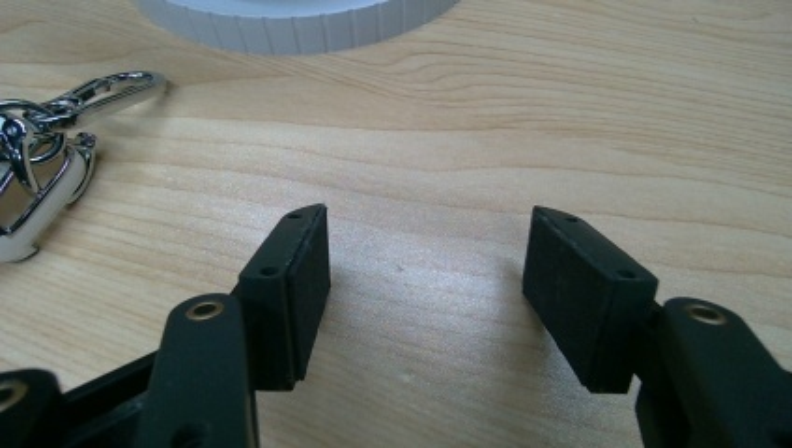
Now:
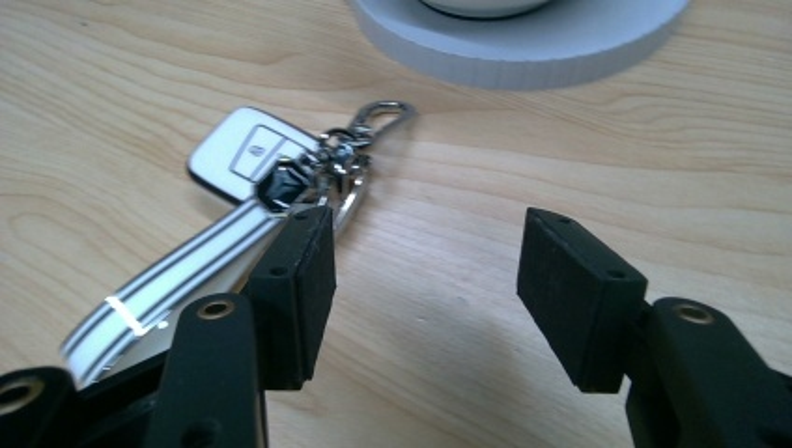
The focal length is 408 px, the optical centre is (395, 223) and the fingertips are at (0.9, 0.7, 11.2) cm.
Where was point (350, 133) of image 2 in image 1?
[42, 107]
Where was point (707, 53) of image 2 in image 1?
[499, 9]
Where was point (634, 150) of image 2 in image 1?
[414, 111]
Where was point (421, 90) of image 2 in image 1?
[186, 59]
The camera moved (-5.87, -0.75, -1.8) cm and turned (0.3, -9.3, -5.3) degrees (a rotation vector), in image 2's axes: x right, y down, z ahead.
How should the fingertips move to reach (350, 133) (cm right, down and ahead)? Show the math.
Same point in image 1: (42, 107)
Lens distortion: small
Corrected for the turn = (42, 107) rotated by (-0.3, 9.3, 5.3) degrees = (155, 96)
Disparity in x = 155 - 350 = -195 px
Pixels from centre = 155 - 395 = -240 px
Depth = (focal length × move right - pixels from centre × move ahead) / disparity = (408 × (-5.87) - (-240) × (-1.8)) / (-195) = (-2394.96 - 432) / (-195) = -2826.96 / (-195) = 14.5 cm
Right of the camera = (x - centre x) × depth / focal length = (350 - 395) × 14.5 / 408 = -1.6 cm
Down from the camera = (y - centre y) × depth / focal length = (133 - 223) × 14.5 / 408 = -3.2 cm
From the fingertips = (right, down, depth) - fingertips = (-1.6, -3.2, 14.5) - (0.9, 0.7, 11.2) = (-2.5, -3.9, 3.3) cm
Between the fingers? no
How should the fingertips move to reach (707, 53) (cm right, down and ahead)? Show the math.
Same point in image 1: (499, 9)
Lens distortion: small
Corrected for the turn = (499, 9) rotated by (-0.3, 9.3, 5.3) degrees = (594, 13)
Disparity in x = 594 - 707 = -113 px
Pixels from centre = 594 - 395 = 199 px
Depth = (focal length × move right - pixels from centre × move ahead) / disparity = (408 × (-5.87) - 199 × (-1.8)) / (-113) = (-2394.96 - (-358.2)) / (-113) = -2036.76 / (-113) = 18.0 cm
Right of the camera ≈ 13.9 cm
Down from the camera ≈ -7.6 cm
From the fingertips = (right, down, depth) - fingertips = (13.9, -7.6, 18.0) - (0.9, 0.7, 11.2) = (13.0, -8.3, 6.8) cm
Between the fingers? no
